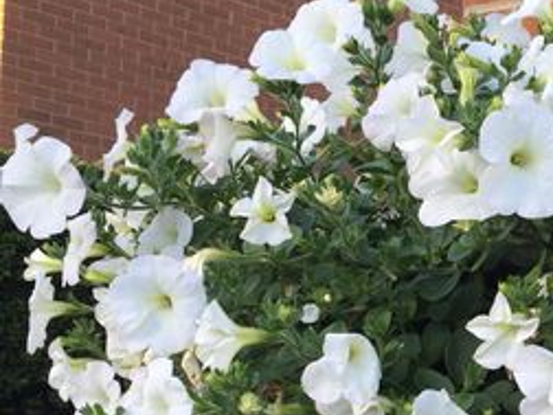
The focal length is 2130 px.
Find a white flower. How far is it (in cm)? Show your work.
Position in the image: (527, 161)
Opposite edges: (514, 99), (543, 218)
Size in the image = √((543 − 514)² + (218 − 99)²) = 122 px
Actual size ≈ 7.3 cm
Depth = focal length × actual size / size in the image = 2130 × 7.3 / 122 = 127.5 cm
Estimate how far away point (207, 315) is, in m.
1.322
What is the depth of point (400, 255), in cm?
133.9
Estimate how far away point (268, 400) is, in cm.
133.2
